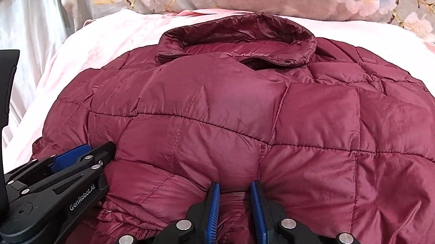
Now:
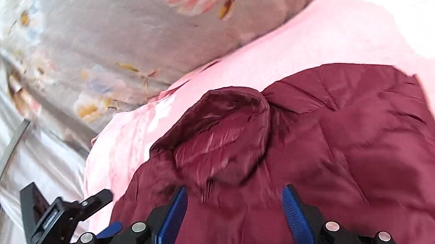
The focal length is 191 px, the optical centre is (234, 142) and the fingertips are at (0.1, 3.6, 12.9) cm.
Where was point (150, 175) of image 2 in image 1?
[148, 56]
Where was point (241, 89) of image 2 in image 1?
[296, 23]
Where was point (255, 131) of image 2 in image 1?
[301, 49]
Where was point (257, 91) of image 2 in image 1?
[309, 30]
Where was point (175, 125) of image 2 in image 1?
[212, 21]
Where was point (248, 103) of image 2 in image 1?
[294, 36]
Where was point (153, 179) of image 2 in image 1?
[153, 58]
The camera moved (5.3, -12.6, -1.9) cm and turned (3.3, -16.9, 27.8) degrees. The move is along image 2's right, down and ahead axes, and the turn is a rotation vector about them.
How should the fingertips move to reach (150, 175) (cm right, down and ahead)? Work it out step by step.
Same point in image 1: (148, 56)
Lens distortion: too large to triangulate
Depth by eye ~ 32.8 cm
Right of the camera ~ -15.7 cm
Down from the camera ~ 6.2 cm
From the fingertips = (right, down, depth) - fingertips = (-15.7, 6.2, 32.8) - (0.1, 3.6, 12.9) = (-15.8, 2.6, 19.9) cm
Between the fingers? no
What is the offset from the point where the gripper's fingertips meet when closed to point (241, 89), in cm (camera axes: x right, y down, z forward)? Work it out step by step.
Same point in image 1: (296, 23)
Lens distortion: too large to triangulate
Depth by eye ~ 22.7 cm
Right of the camera ~ 0.9 cm
Down from the camera ~ -6.5 cm
From the fingertips = (right, down, depth) - fingertips = (0.9, -6.5, 22.7) - (0.1, 3.6, 12.9) = (0.8, -10.1, 9.8) cm
Between the fingers? no
